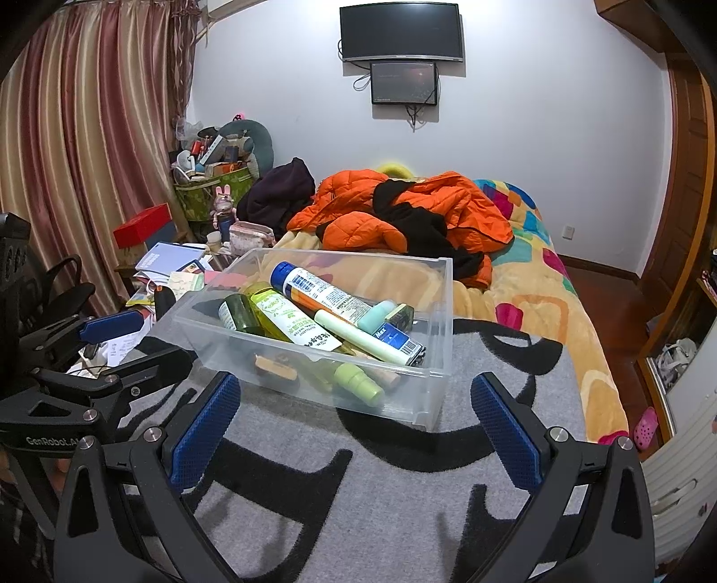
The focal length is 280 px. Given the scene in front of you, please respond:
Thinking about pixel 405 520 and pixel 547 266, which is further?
pixel 547 266

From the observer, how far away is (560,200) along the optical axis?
55.22 inches

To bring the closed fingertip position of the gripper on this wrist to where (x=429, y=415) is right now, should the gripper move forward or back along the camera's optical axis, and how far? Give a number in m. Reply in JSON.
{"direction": "forward", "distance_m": 0.066}

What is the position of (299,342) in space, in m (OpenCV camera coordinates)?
(-0.051, 0.042, 0.257)

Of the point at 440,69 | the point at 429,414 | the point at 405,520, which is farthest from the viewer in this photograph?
the point at 440,69

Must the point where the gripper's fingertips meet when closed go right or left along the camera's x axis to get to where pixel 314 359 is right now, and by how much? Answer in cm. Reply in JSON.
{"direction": "left", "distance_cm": 2.8}

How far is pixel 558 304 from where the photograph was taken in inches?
19.82

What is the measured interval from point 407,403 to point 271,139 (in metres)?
2.06

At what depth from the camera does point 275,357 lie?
8.12 inches

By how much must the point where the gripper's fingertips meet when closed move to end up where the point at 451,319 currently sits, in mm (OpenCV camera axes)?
(74, -20, 74)

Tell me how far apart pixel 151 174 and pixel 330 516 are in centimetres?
206.2

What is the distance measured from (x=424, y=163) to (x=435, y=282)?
158.4 cm

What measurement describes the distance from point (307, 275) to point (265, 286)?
60mm

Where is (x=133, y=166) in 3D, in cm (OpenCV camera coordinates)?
(-141.8, -84.9, 121.7)

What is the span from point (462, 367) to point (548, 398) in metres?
0.10

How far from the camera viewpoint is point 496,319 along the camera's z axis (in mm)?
545

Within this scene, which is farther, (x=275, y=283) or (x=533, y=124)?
(x=533, y=124)

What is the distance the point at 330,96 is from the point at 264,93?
1.668 feet

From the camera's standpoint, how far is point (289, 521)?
0.485 feet

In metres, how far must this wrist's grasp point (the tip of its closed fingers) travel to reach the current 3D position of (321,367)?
0.07

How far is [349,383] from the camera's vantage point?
19.8cm

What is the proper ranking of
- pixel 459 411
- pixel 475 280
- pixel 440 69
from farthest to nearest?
pixel 440 69, pixel 475 280, pixel 459 411

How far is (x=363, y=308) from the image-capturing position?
0.31 meters

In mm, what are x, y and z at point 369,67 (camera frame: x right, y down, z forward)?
(100, -1389, 1241)

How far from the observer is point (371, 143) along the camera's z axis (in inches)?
62.80

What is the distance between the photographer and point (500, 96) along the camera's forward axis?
3.791 ft

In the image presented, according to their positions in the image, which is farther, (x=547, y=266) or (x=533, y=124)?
(x=533, y=124)
